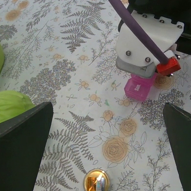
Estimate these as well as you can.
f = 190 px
Is the gold bottle cap at pixel [96, 183] on the left or right of the gripper as seen in the photo? Answer: Left, as far as I can tell.
Tell me how far into the scene the gold bottle cap at pixel [96, 183] sits, measured from the camera. Answer: 267 mm or so.
